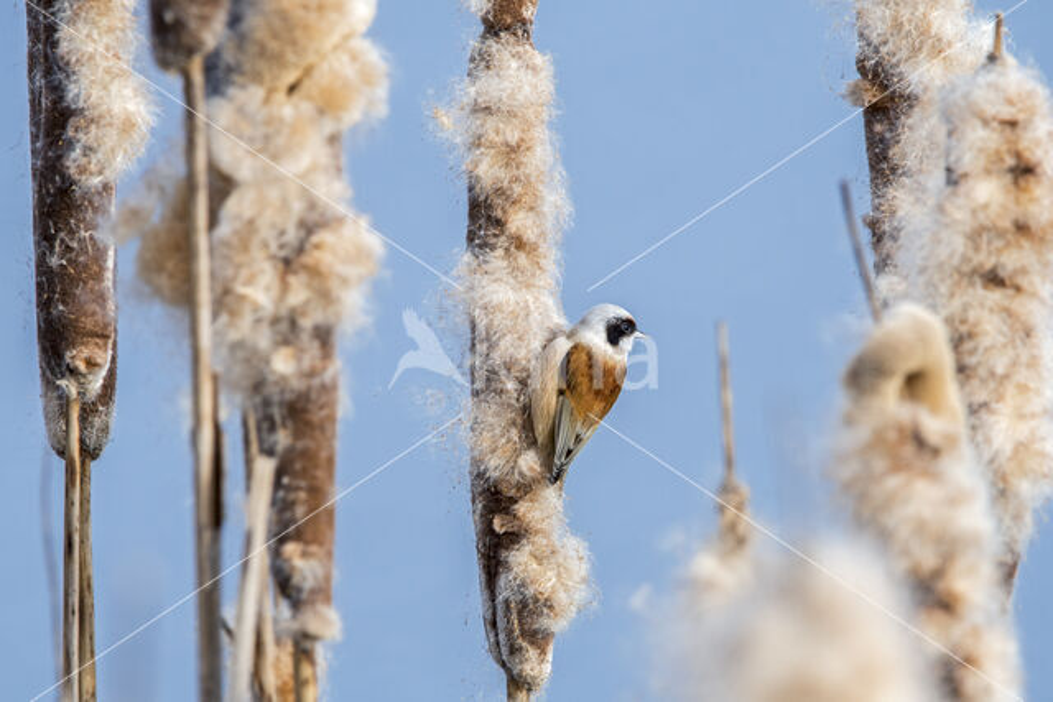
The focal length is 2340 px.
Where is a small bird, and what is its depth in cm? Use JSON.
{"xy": [579, 383], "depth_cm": 120.3}
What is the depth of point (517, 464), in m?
1.168
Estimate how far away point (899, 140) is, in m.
1.164
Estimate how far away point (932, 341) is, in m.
0.794
